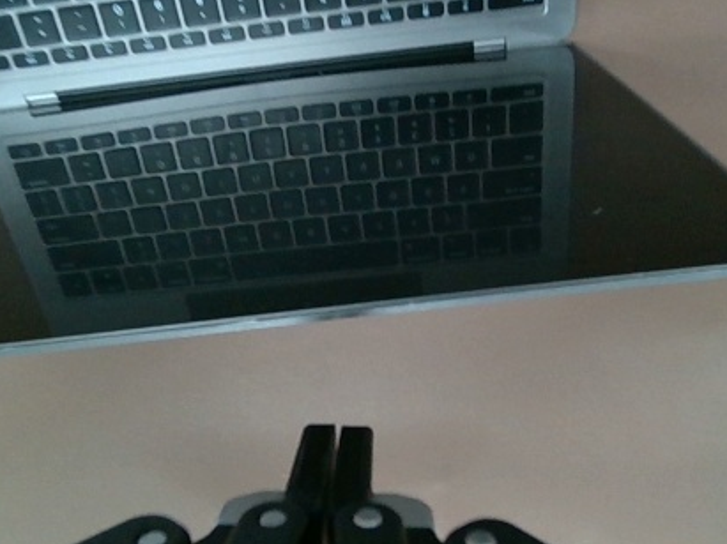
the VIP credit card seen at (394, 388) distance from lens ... no VIP credit card in this image
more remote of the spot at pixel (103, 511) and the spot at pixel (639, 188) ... the spot at pixel (103, 511)
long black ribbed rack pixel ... not found
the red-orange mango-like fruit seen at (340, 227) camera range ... can't see any red-orange mango-like fruit
